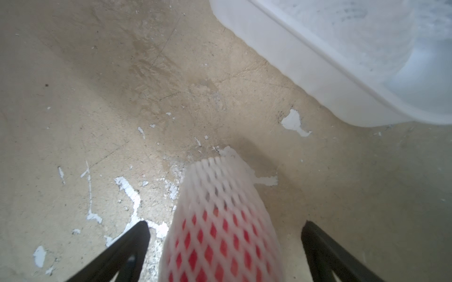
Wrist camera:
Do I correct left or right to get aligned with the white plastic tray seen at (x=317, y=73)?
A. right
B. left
A
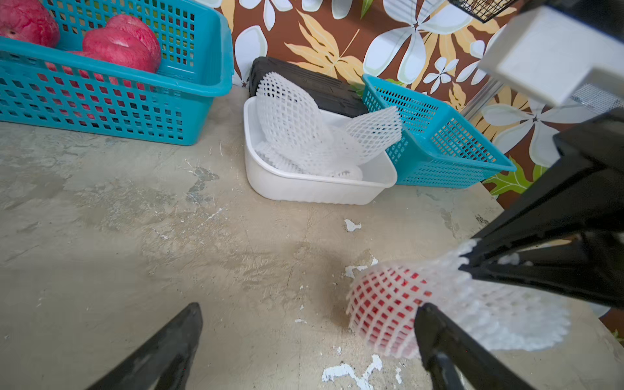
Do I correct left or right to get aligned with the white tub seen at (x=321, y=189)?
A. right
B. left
A
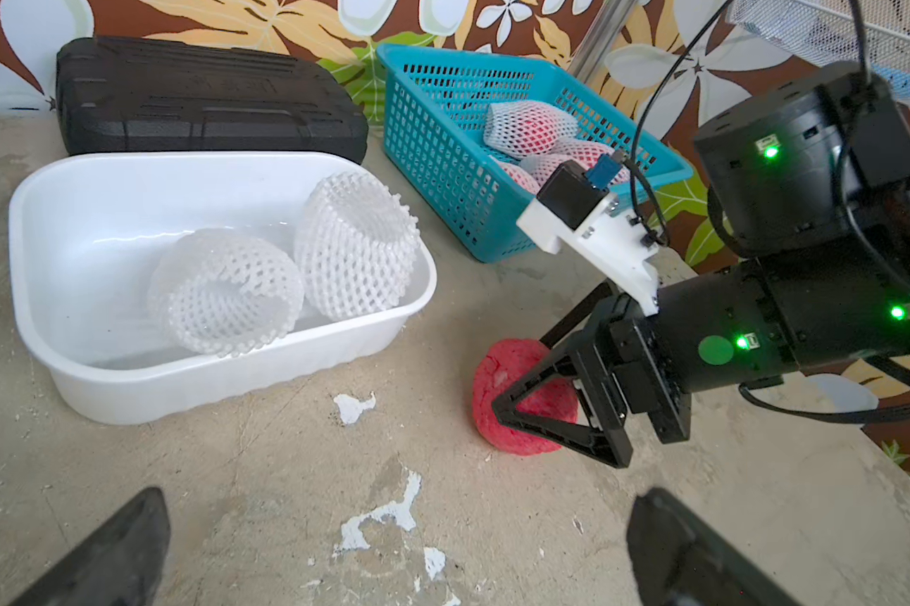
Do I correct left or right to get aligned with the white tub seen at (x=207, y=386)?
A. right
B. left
B
